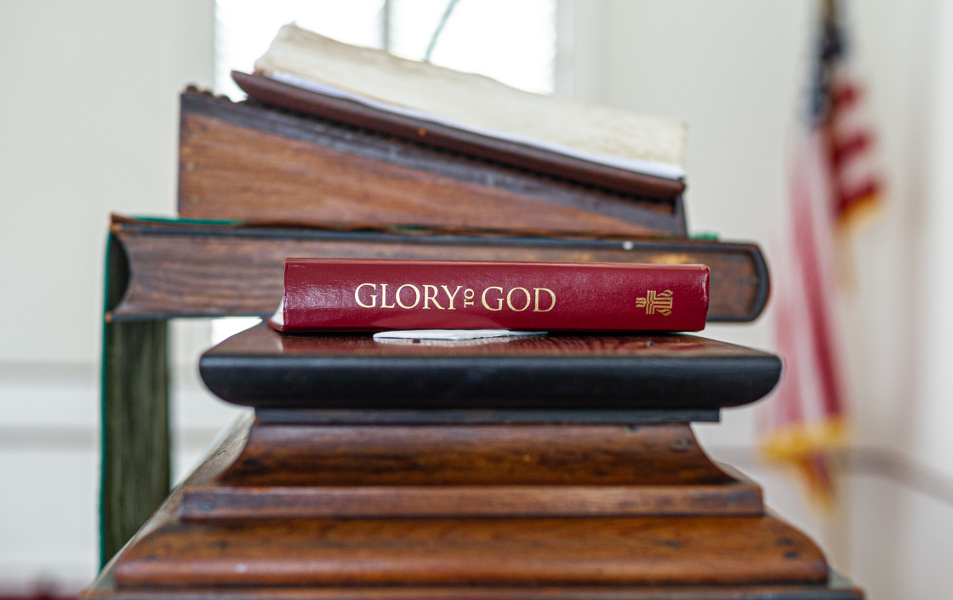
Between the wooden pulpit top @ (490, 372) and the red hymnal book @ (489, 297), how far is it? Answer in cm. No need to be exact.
Around 7 centimetres.
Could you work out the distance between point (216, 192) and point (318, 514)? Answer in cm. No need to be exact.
Roughly 35 centimetres.
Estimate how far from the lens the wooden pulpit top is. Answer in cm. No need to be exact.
I'd say 38 centimetres.
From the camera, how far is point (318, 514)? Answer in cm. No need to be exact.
Somewhere near 38 centimetres.
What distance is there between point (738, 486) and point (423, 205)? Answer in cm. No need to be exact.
I'd say 36 centimetres.
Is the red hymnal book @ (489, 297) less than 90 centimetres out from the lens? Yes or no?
yes
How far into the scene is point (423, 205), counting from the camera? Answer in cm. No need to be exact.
Estimated at 66 centimetres.
